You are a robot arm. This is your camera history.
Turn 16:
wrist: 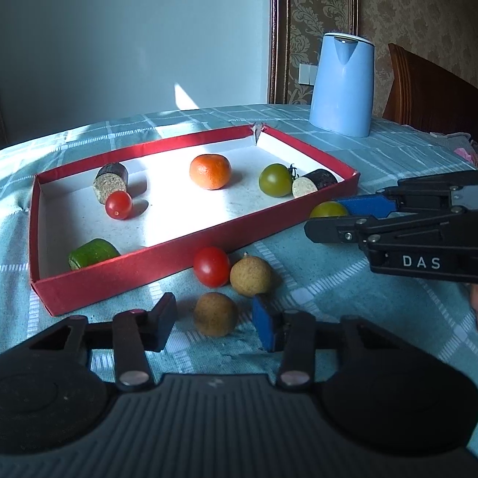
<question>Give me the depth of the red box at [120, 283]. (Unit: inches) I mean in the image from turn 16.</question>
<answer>Around 6.5 inches.</answer>
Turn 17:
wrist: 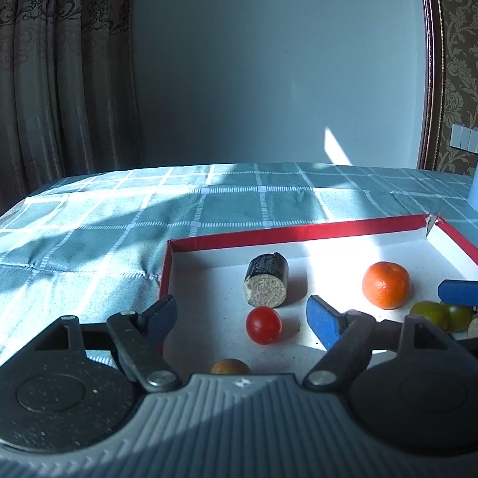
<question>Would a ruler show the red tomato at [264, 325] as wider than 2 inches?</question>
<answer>No.</answer>
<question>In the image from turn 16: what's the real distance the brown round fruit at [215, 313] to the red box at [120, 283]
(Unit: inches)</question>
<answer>Around 2.6 inches.</answer>
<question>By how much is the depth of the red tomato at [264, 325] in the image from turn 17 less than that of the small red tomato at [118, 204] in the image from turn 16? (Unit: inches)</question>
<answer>2.1 inches.</answer>
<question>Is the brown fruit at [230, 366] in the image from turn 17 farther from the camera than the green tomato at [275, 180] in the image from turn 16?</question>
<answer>No.</answer>
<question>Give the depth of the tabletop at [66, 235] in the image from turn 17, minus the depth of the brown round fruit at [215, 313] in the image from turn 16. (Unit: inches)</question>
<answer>7.1 inches.</answer>
